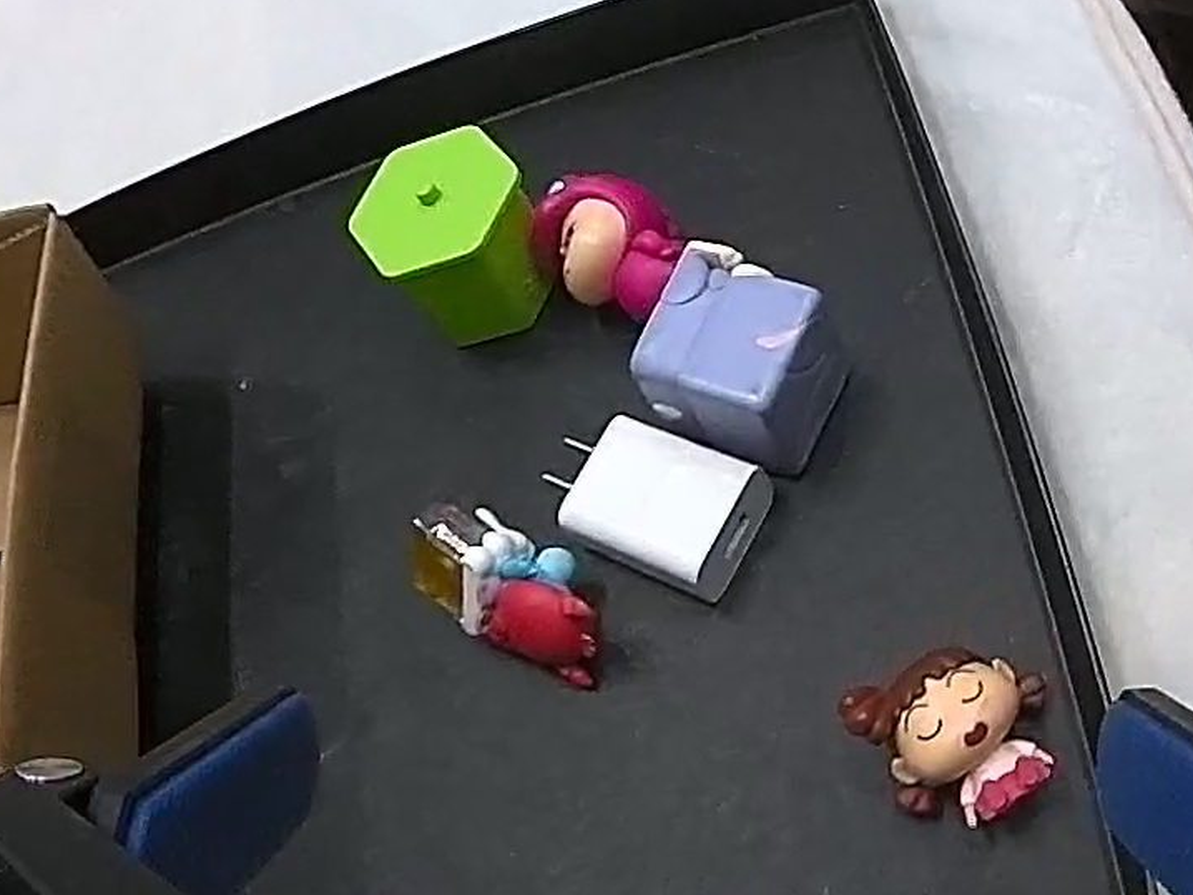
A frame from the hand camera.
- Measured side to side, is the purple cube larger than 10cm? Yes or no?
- no
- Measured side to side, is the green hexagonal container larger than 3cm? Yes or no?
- yes
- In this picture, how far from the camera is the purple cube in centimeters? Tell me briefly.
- I'd say 29.5cm.
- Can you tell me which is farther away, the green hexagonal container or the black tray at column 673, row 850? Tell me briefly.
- The more distant is the green hexagonal container.
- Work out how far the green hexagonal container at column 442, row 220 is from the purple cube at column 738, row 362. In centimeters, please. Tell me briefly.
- About 10.0cm apart.
